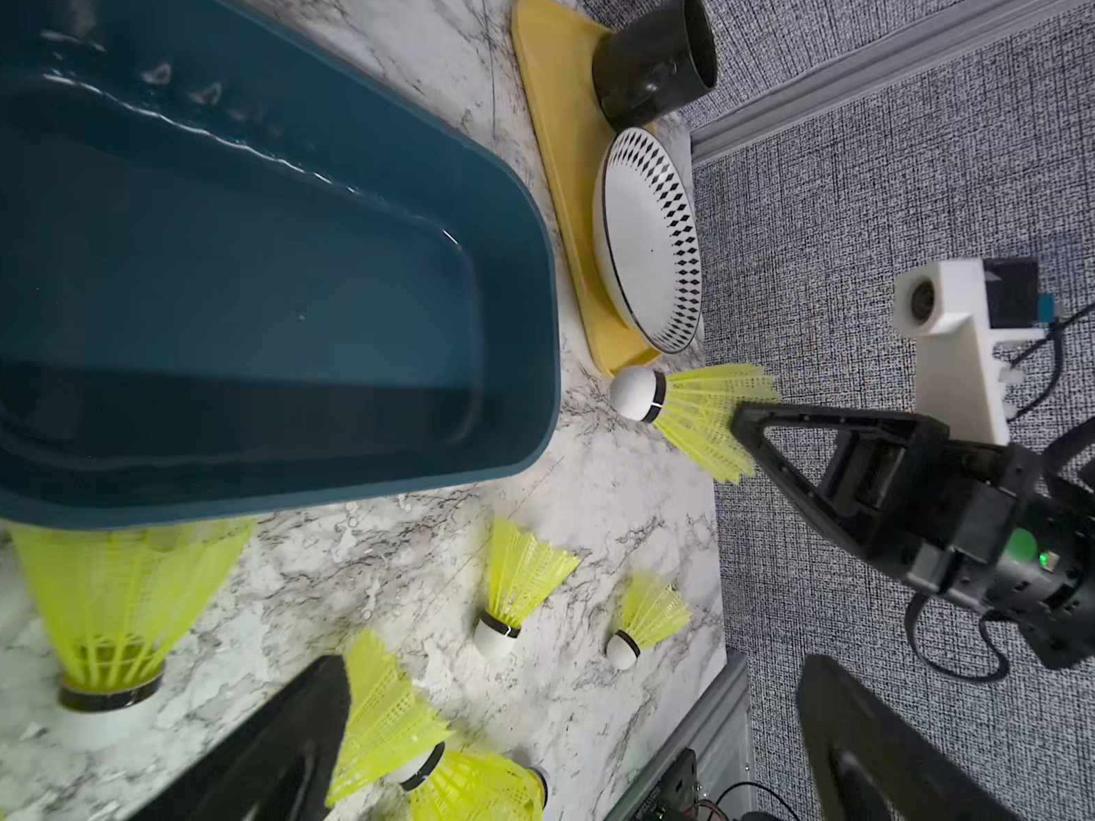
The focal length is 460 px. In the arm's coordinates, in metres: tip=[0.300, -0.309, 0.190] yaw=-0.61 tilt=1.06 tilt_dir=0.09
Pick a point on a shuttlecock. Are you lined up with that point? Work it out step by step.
Shuttlecock: pixel (530, 568)
Going straight down, the gripper lands at: (233, 574)
Gap right in the image ≈ 0.142 m
Gap up in the image ≈ -0.013 m
Image right, in the arm's axes = (cos(yaw), sin(yaw)) = (cos(-0.61), sin(-0.61)) = (0.820, -0.573)
Image up, in the arm's axes = (-sin(yaw), cos(yaw)) = (0.573, 0.820)
Move = gap right × image right + gap up × image up = 0.142 × (0.820, -0.573) + (-0.013) × (0.573, 0.820) = (0.109, -0.092) m
Target = tip + move = (0.300, -0.309) + (0.109, -0.092) = (0.409, -0.401) m
Distance to move = √(0.109² + (-0.092)²) = 0.143 m
Lined up (within 0.02 m)? 0.143 ≥ 0.02, so no
